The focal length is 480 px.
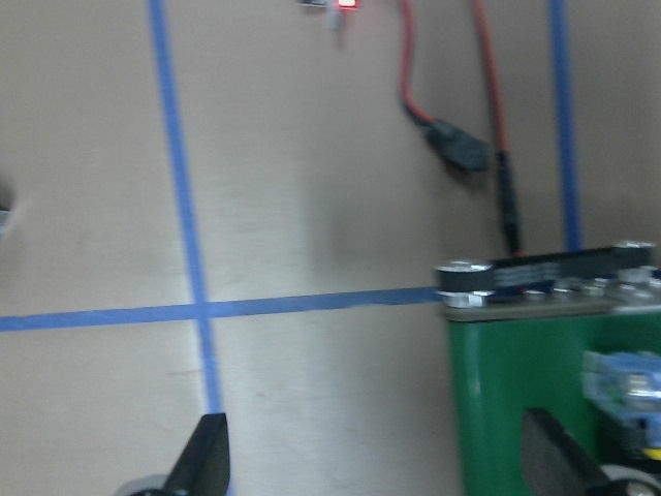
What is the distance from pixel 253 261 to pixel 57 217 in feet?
0.421

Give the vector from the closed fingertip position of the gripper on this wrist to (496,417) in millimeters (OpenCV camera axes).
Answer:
(68, 25, 76)

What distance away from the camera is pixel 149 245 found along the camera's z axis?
1.000 ft

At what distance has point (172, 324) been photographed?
31.0cm

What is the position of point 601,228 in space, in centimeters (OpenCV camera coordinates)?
(16.6, -1.3, 29.7)

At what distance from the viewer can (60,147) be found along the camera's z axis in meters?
0.300

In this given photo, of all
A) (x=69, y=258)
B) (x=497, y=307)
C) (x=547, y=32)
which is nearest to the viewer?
(x=497, y=307)

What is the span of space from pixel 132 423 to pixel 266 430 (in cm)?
8.9

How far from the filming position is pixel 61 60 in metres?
0.295

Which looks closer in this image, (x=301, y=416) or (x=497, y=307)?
(x=497, y=307)

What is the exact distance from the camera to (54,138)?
30.0 centimetres

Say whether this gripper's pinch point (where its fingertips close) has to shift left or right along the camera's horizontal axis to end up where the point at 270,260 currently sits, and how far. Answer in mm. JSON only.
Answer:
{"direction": "left", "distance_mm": 53}

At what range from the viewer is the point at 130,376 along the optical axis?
1.030 ft

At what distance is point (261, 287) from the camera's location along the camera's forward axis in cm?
30.6

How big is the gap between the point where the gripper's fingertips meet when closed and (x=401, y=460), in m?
0.177

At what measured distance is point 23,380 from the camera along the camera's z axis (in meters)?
0.316

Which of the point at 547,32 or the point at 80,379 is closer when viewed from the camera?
the point at 547,32

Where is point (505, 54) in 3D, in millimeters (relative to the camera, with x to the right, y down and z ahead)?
(104, -118, 288)

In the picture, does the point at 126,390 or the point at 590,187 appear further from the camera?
the point at 126,390

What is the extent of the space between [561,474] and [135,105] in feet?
0.956

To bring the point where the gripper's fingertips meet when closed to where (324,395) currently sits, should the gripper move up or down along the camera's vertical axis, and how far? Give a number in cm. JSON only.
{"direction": "down", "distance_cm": 3.7}

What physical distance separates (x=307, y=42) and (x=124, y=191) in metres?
0.146

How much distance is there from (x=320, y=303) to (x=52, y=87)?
21.5 centimetres

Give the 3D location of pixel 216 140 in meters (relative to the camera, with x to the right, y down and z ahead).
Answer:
(-0.073, -0.068, 0.297)

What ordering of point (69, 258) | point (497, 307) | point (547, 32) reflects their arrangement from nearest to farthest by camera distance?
1. point (497, 307)
2. point (547, 32)
3. point (69, 258)

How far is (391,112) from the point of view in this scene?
0.293 m

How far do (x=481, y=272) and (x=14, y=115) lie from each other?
0.295 m
